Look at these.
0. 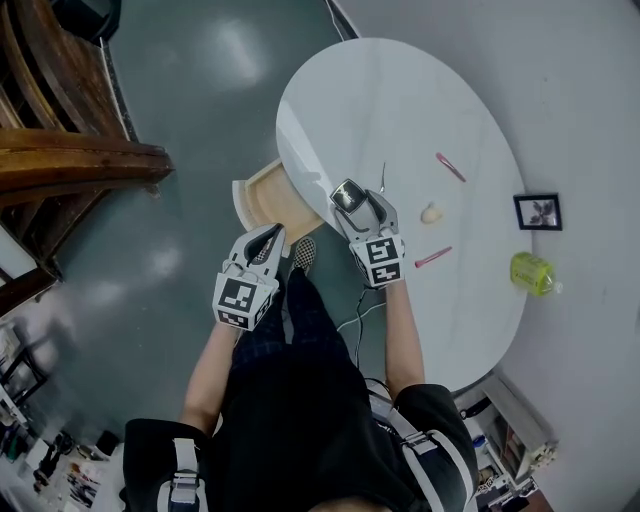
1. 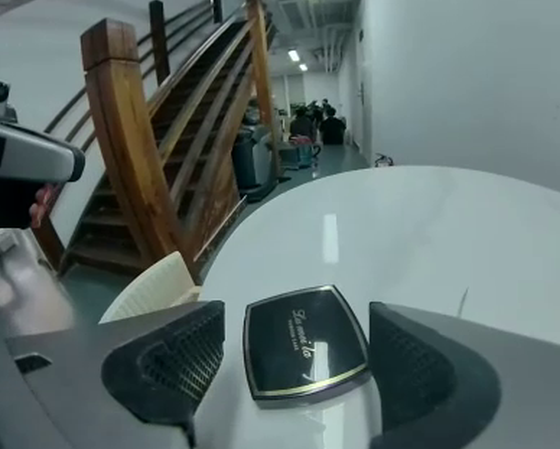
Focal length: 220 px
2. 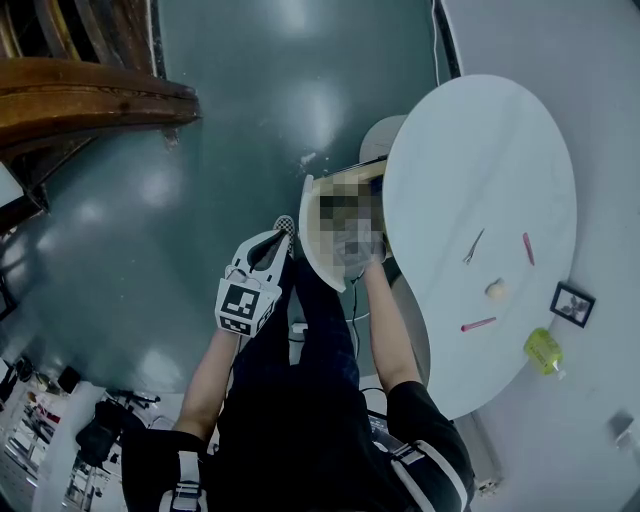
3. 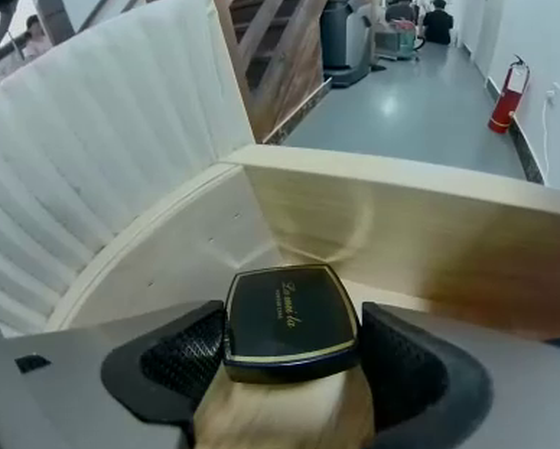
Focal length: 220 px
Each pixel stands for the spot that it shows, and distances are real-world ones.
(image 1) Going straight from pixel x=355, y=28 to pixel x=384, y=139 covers 2.38 m.
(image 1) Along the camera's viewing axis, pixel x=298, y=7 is 2.44 m out.
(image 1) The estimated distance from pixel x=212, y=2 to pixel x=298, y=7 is 2.40 m.
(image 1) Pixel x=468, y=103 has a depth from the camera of 0.57 m.
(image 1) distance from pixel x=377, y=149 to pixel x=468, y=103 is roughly 1.71 m
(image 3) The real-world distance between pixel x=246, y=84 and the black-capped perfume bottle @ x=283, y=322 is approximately 0.75 m.
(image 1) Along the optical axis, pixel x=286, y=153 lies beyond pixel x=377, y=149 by 0.82 m.
